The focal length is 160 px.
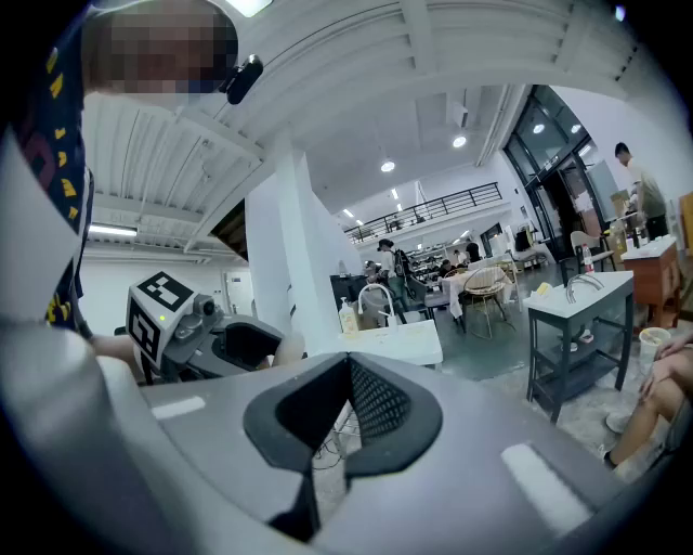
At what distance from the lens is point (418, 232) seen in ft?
20.501

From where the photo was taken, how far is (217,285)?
3545 mm

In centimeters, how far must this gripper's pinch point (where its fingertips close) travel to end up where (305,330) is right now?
117.3

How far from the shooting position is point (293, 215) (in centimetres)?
121.9

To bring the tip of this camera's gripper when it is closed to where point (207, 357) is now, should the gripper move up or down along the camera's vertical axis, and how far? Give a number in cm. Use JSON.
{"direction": "down", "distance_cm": 3.4}

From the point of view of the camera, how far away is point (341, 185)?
654.5 centimetres

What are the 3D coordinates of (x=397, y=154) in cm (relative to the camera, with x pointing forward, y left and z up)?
(536.8, -182.1, 453.4)

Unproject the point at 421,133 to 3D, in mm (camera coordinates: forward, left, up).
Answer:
(4506, -2529, 4923)

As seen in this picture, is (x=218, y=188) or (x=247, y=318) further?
(x=218, y=188)

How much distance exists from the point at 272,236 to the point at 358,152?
523.9 cm

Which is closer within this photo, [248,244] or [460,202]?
[248,244]

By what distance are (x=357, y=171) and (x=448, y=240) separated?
4817mm

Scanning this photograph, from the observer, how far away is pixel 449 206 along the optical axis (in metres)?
5.853

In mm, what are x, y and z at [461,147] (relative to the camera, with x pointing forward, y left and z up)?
(4758, -4378, 4899)

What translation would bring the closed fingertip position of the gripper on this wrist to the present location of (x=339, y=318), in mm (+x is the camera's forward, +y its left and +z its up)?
(1217, 84, -325)

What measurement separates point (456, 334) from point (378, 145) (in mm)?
6309

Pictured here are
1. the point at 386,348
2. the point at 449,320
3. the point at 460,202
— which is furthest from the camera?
the point at 460,202

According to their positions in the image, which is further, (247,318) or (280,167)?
(280,167)

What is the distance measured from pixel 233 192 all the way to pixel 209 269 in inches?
112.73

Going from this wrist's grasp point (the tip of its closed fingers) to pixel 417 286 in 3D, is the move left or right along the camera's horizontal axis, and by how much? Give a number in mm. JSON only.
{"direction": "right", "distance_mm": 819}

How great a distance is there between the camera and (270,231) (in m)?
2.077

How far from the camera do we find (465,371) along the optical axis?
1050 mm

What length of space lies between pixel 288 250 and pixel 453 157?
7773 mm

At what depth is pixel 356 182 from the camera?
21.016 feet

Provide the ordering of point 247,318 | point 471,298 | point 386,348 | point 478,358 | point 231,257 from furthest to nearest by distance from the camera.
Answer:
1. point 231,257
2. point 471,298
3. point 478,358
4. point 386,348
5. point 247,318

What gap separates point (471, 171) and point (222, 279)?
9.852m

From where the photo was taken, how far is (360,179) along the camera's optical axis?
20.618ft
